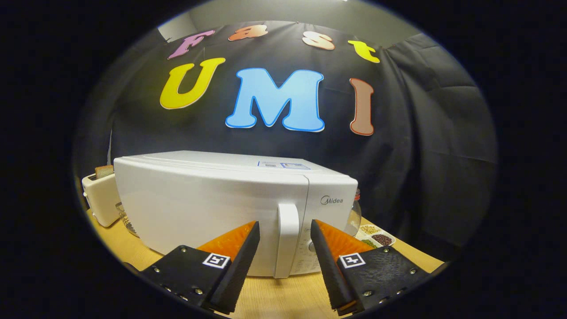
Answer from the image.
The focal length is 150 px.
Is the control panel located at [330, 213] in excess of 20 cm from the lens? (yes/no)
No.
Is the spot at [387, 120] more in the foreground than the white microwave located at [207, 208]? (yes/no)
No.
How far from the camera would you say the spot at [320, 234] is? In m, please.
The spot at [320, 234] sits about 0.110 m away.
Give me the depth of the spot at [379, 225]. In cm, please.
I'd estimate 57.9 cm.
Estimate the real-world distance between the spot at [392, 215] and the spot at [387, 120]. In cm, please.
54.3 cm or so.
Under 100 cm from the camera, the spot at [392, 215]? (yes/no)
Yes.
